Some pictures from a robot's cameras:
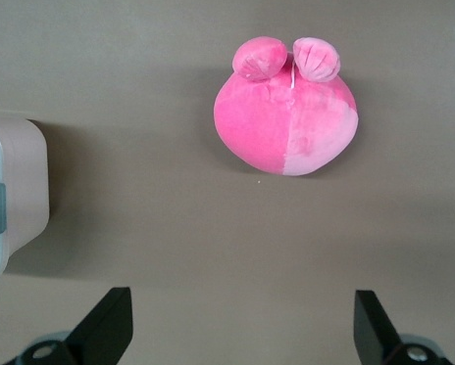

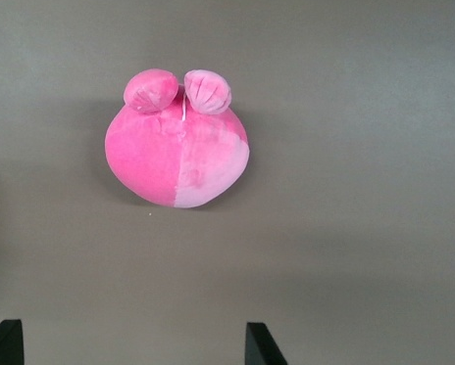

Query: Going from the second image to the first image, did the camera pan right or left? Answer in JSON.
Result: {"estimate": "left"}
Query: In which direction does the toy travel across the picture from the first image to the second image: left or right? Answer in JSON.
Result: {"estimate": "left"}
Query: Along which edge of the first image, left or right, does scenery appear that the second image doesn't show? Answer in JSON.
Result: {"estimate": "left"}
